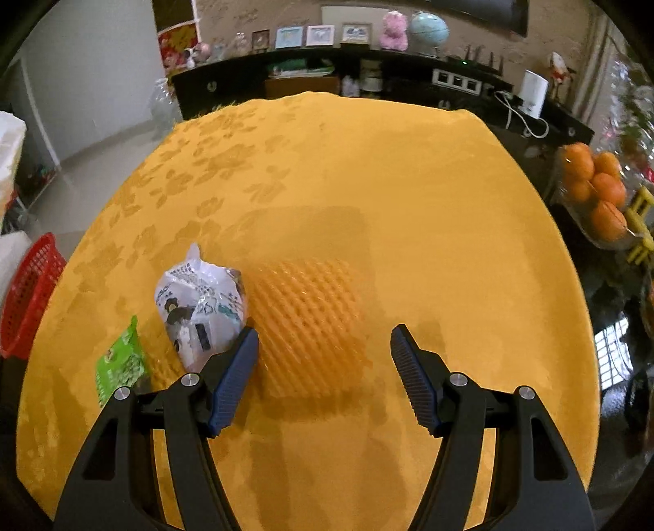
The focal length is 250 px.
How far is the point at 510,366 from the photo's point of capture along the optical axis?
11.0 cm

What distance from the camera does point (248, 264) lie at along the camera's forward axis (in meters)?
0.16

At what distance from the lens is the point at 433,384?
71 mm

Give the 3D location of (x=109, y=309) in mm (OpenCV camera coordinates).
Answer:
(-164, 31, 138)

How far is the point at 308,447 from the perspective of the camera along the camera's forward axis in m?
0.10

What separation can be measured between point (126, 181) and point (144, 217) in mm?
125

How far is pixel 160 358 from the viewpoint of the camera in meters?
0.12

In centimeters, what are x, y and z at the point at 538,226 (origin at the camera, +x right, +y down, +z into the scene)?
(19.4, -3.9, 16.6)

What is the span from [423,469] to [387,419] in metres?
0.03

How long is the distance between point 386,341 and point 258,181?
175mm

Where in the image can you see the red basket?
(24,297)

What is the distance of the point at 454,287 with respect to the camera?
0.473 ft

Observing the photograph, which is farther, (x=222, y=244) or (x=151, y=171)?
(x=151, y=171)

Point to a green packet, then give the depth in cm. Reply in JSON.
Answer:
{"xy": [121, 363], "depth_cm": 8.9}

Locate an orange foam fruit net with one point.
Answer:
[310,322]

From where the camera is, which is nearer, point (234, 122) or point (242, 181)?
point (242, 181)

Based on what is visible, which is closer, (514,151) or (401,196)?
(401,196)

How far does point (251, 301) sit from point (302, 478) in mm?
103

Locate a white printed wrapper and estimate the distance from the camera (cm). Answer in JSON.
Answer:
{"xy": [200, 306], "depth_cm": 10.7}

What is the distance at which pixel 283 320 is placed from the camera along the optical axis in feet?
0.45

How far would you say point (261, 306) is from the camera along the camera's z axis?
0.466 feet
